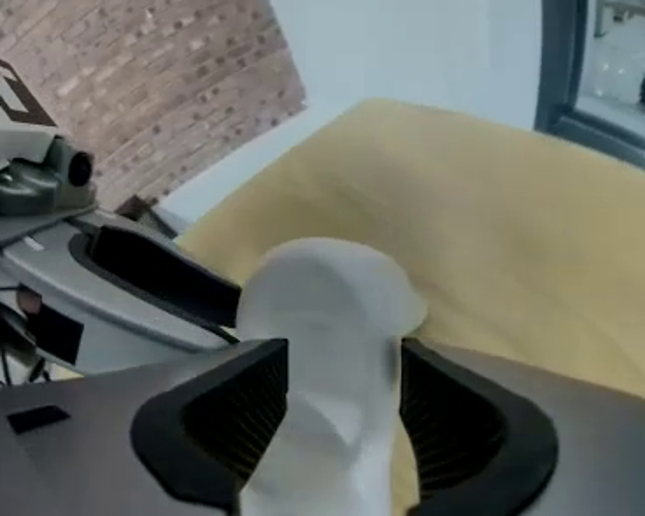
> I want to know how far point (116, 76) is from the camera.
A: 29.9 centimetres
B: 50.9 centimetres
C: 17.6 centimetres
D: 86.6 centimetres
D
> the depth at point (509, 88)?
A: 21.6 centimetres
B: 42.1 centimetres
B
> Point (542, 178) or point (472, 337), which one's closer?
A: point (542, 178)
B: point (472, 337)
B
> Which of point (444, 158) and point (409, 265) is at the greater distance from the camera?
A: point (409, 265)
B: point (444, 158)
B
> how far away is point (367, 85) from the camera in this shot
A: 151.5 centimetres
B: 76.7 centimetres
B
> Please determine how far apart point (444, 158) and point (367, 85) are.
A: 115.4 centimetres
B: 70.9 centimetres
B
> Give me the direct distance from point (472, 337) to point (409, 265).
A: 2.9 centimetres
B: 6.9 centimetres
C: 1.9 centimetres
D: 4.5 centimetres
B
